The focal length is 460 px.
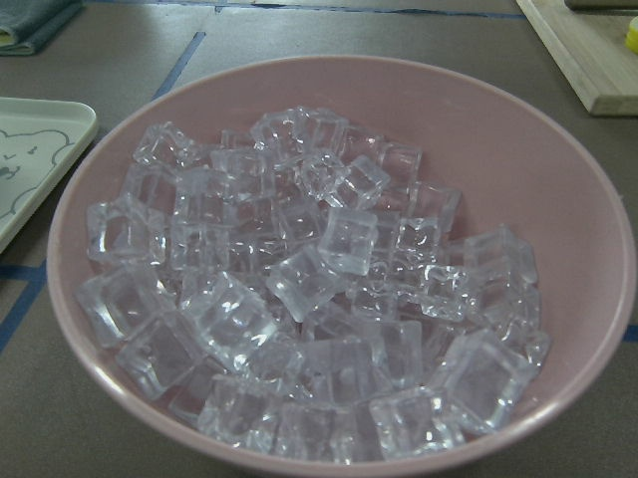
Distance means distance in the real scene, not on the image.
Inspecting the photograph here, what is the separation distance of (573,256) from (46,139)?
0.36 metres

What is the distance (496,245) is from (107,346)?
15.1cm

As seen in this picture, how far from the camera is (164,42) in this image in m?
0.47

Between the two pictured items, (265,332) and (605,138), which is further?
(605,138)

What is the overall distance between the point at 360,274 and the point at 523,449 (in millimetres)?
105

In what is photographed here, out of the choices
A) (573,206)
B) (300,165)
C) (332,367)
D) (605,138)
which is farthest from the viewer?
(605,138)

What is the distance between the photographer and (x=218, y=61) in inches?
17.38

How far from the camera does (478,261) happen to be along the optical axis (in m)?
0.20

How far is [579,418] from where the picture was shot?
208 mm

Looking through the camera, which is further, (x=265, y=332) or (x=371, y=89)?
(x=371, y=89)

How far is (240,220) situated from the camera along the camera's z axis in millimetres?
208

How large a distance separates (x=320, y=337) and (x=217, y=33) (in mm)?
409

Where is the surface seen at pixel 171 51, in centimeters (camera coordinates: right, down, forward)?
(-14.5, -18.7, 45.5)

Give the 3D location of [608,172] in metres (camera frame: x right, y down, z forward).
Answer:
(0.202, -0.048, 0.323)

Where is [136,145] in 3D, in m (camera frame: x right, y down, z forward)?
(-0.080, -0.042, 0.201)

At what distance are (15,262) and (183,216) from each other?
143 mm

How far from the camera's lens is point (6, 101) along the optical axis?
377mm

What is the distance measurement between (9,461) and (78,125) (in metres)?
0.26

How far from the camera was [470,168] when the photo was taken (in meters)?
0.23

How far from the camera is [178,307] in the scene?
0.17 metres

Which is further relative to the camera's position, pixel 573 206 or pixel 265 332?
pixel 573 206

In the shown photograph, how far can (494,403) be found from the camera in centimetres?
13.5

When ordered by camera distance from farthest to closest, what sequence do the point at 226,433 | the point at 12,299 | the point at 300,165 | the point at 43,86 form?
1. the point at 43,86
2. the point at 12,299
3. the point at 300,165
4. the point at 226,433
